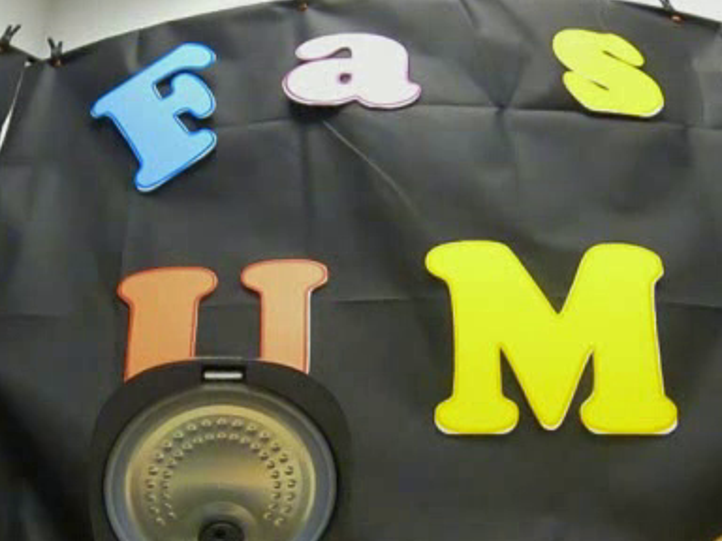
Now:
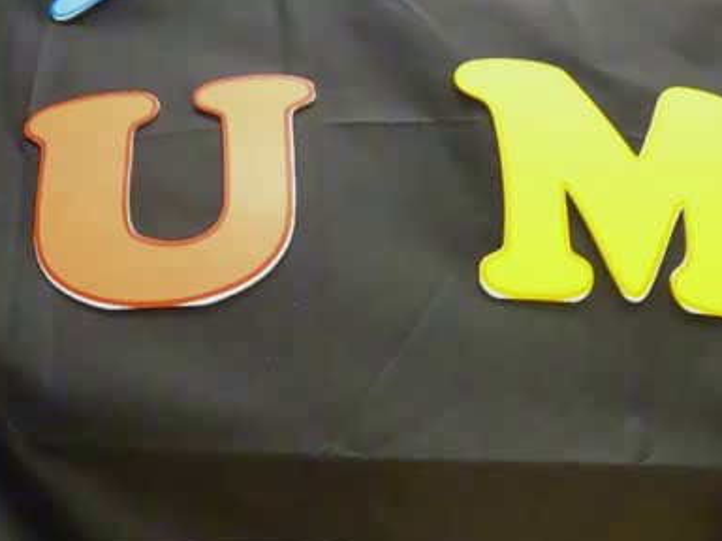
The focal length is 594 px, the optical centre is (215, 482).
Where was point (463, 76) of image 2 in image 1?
[431, 259]
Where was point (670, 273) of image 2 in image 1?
[580, 405]
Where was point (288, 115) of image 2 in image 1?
[308, 294]
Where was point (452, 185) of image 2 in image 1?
[418, 347]
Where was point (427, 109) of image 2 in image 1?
[405, 287]
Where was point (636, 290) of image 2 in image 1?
[552, 421]
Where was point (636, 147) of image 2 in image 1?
[558, 306]
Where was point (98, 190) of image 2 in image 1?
[172, 349]
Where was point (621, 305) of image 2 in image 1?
[541, 432]
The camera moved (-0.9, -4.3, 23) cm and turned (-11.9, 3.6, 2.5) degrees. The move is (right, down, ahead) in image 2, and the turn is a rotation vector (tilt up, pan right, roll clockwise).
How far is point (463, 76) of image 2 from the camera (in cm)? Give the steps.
Match in image 1: (431, 259)
Lens distortion: too large to triangulate
Estimated depth ≈ 38.9 cm
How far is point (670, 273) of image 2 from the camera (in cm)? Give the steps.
Match in image 1: (580, 405)
Lens distortion: too large to triangulate
Estimated depth ≈ 38.6 cm
